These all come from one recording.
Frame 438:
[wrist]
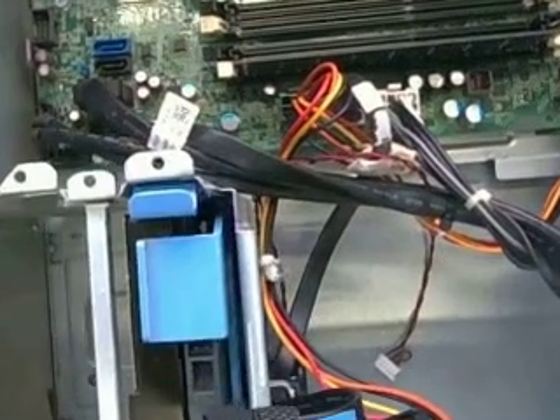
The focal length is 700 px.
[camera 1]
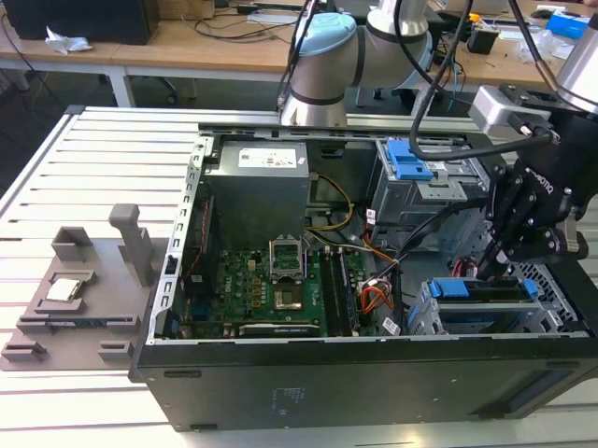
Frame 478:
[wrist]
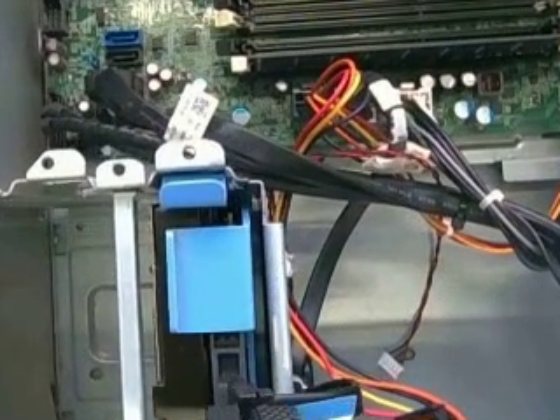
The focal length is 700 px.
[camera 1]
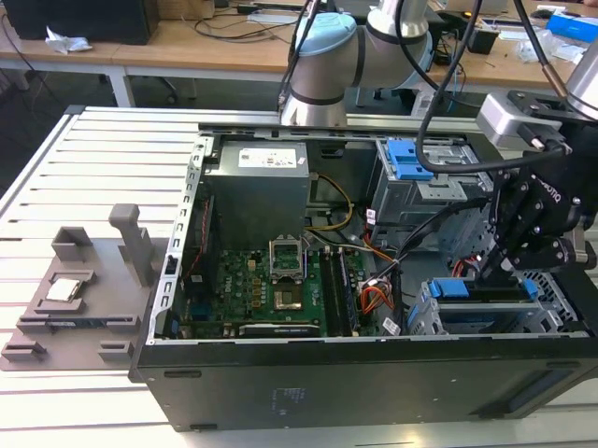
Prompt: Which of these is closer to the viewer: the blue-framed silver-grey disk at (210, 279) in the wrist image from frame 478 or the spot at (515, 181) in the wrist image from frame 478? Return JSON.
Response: {"result": "blue-framed silver-grey disk at (210, 279) in the wrist image from frame 478"}

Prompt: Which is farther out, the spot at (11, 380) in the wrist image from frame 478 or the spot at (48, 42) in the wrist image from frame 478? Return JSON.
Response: {"result": "spot at (48, 42) in the wrist image from frame 478"}

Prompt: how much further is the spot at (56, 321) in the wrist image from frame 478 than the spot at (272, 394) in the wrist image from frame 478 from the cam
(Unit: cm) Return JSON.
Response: {"result_cm": 14.6}

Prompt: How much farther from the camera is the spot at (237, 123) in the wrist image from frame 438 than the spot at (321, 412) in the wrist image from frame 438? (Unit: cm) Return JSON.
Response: {"result_cm": 13.0}

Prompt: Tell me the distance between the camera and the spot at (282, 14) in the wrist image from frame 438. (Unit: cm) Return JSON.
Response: {"result_cm": 30.8}

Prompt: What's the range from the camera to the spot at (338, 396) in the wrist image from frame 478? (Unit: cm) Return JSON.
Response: {"result_cm": 17.8}

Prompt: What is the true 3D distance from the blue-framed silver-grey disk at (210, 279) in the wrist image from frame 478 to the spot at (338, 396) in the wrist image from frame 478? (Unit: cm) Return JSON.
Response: {"result_cm": 4.3}

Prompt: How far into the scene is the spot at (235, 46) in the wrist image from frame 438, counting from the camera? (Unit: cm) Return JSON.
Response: {"result_cm": 30.6}

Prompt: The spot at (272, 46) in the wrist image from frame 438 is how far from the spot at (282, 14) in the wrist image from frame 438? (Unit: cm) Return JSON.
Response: {"result_cm": 1.5}

